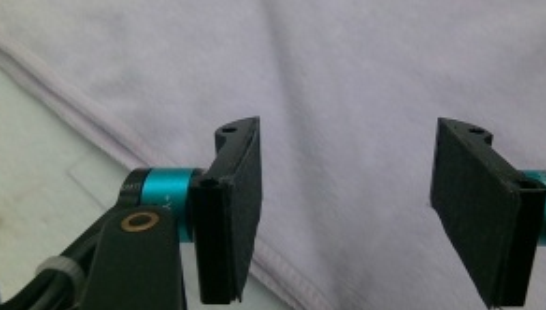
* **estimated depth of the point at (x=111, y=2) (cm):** 21.1
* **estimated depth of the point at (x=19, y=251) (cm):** 14.6
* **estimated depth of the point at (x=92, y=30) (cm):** 20.0
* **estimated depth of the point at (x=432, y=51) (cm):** 19.4
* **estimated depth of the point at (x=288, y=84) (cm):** 18.3
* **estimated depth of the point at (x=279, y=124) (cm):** 17.2
